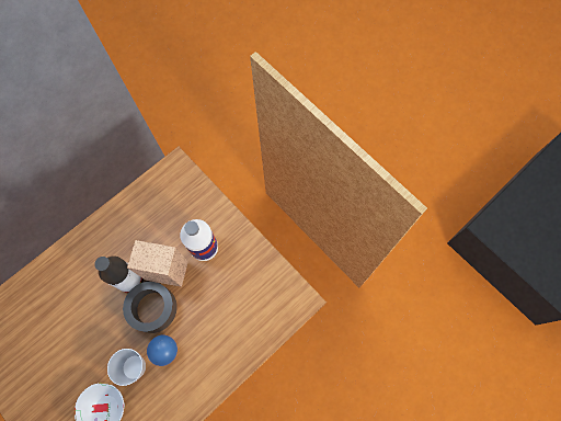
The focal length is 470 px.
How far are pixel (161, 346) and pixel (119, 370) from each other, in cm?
12.3 centimetres

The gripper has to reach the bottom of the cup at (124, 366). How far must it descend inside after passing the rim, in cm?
6.5 centimetres

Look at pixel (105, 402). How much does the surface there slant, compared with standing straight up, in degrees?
89°

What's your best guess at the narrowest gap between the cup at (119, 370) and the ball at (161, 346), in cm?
1.1 centimetres

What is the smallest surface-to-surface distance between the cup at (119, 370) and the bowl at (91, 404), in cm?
1.2 centimetres

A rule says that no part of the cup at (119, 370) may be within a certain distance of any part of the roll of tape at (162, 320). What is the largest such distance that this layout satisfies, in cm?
4.3 centimetres

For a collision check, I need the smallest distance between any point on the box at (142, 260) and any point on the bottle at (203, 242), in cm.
1.8 centimetres

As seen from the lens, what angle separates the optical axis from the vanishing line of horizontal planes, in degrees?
71°

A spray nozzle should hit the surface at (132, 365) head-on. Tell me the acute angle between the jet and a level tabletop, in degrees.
89°

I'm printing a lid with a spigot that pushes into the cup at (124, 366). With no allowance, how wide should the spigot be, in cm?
7.3 centimetres

